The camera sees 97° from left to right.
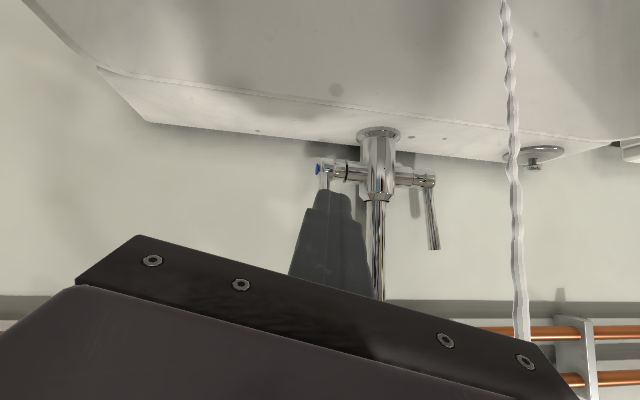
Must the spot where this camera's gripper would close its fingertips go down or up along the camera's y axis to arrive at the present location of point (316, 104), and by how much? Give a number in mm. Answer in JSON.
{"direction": "up", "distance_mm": 99}

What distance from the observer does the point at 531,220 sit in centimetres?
44.1

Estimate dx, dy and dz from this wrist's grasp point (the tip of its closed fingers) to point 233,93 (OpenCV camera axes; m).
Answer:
(-0.087, -0.105, 0.082)

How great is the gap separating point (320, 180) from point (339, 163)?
0.04 meters

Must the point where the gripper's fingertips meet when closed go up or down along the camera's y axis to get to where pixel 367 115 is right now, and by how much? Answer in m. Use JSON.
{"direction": "up", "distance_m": 0.094}

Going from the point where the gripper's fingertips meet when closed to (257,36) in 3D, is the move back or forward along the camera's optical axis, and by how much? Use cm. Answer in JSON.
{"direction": "forward", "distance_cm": 7.9}

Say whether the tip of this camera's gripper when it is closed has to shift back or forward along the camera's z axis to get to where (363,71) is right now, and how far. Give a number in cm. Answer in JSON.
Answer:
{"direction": "forward", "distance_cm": 9.7}

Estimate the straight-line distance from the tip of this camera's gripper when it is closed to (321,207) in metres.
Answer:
0.04

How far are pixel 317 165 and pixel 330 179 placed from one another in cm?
2.2

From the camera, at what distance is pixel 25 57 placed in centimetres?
33.4

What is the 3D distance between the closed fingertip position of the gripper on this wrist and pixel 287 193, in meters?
0.19

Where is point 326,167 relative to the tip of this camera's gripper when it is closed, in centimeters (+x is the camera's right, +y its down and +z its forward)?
(0.1, -4.1, 13.2)

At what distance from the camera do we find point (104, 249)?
0.32 metres

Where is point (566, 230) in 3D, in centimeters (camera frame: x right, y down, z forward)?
(38.8, 4.8, 45.2)

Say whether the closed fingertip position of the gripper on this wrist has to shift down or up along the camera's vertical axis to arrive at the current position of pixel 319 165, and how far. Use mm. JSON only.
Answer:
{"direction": "up", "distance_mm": 44}

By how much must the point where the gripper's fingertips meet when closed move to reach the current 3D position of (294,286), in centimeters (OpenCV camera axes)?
(-1.3, 1.6, -11.4)

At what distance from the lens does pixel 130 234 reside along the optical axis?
0.33 metres

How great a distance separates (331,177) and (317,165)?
0.02 meters

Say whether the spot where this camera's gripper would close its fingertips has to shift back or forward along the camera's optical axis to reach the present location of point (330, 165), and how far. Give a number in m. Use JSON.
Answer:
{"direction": "forward", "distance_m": 0.134}

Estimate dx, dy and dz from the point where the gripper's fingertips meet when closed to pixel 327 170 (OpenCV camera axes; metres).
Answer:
(0.002, -0.038, 0.133)
